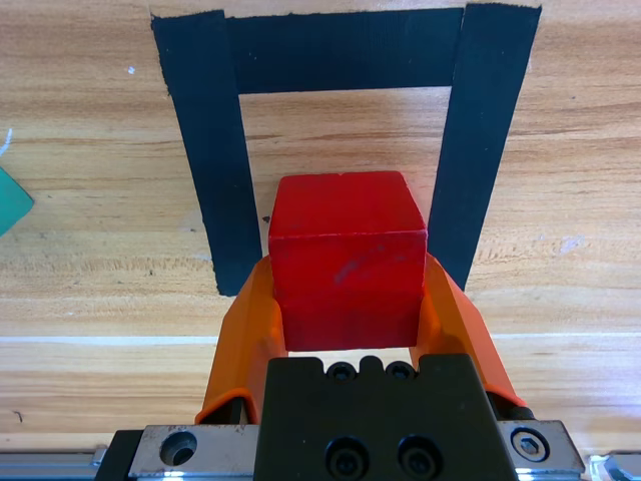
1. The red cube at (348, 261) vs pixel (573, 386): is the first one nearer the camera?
Yes.
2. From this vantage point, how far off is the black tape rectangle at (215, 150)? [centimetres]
12.7 cm.
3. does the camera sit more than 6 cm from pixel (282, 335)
Yes.
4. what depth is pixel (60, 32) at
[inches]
4.2 in.
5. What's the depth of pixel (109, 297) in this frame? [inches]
6.6 in.
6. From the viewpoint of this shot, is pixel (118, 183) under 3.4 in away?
No.
